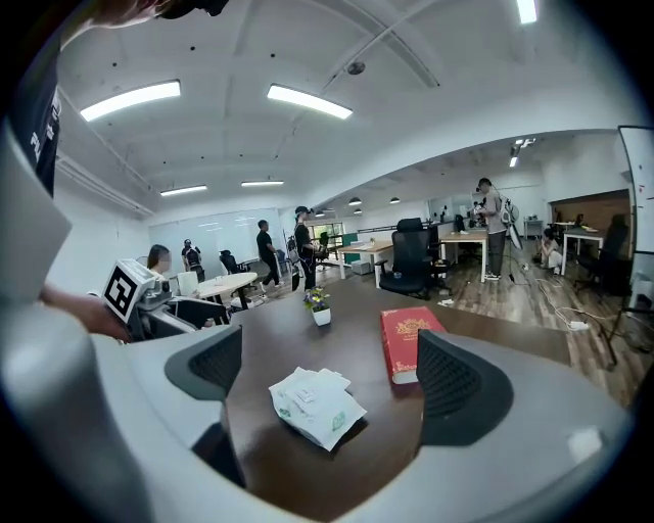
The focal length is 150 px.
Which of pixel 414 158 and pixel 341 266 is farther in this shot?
pixel 341 266

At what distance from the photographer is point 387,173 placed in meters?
2.761

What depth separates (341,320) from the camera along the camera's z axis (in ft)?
2.038

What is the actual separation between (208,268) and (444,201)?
7548 mm

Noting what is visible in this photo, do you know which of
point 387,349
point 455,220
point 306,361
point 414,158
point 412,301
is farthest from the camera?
point 455,220

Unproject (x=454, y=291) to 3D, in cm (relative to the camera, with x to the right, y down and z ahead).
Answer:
(194.0, 54.7, 191.0)

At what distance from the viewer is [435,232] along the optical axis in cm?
222.7

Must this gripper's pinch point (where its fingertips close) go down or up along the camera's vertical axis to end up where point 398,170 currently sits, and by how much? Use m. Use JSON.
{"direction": "up", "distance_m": 1.691}

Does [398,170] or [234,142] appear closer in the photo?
[398,170]

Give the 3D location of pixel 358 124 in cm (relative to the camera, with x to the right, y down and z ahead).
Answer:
(72.7, -297.8, 282.7)

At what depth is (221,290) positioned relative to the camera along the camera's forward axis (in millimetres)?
1381

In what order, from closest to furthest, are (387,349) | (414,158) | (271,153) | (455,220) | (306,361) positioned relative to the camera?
(387,349), (306,361), (414,158), (455,220), (271,153)

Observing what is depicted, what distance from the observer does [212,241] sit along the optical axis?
4176 mm

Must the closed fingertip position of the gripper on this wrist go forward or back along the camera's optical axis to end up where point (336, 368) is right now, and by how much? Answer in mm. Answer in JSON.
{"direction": "forward", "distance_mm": 267}

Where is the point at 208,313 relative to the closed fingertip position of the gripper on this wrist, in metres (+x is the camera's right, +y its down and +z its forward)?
(-0.221, 0.059, 0.142)

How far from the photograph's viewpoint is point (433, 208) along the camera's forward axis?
4314 millimetres

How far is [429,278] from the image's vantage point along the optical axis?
1597mm

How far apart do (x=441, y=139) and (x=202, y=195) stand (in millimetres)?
6214

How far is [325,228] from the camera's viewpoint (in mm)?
6077

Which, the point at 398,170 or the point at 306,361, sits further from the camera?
the point at 398,170

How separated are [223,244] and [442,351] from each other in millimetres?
5454

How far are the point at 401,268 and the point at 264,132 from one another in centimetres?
411.4

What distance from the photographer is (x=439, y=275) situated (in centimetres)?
238.4

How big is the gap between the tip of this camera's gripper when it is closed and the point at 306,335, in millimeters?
516

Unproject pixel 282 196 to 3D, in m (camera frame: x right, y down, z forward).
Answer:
(-1.640, -2.230, 5.504)

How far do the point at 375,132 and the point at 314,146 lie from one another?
1995 millimetres

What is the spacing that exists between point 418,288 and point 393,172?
2.368m
